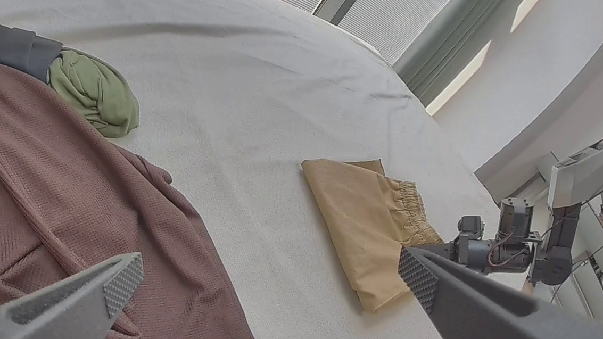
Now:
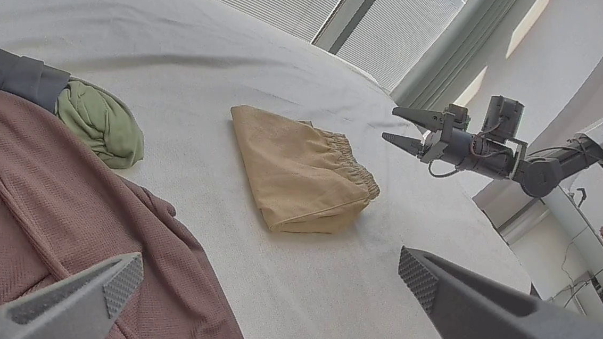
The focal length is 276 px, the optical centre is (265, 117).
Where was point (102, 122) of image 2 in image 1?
[96, 90]
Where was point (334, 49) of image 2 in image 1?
[336, 20]
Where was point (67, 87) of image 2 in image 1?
[59, 56]
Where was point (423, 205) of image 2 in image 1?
[425, 177]
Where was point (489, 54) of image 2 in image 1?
[493, 28]
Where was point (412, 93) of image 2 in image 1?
[414, 66]
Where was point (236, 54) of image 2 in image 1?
[234, 22]
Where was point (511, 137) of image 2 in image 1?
moved
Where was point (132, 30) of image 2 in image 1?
[127, 0]
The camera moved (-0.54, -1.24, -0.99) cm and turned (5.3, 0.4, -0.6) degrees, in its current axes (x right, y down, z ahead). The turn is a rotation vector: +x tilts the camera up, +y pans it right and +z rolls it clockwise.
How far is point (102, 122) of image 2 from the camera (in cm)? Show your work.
Match in image 1: (96, 90)
Lens distortion: too large to triangulate
Depth ≈ 29.5 cm
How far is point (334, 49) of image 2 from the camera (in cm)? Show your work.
Match in image 1: (336, 20)
Lens distortion: small
Without the rotation = (336, 20) rotated by (-5.3, -0.4, 0.6) degrees = (333, 49)
Shift in x = 333 − 334 = -1 px, too small to triangulate
Depth ≈ 154.4 cm
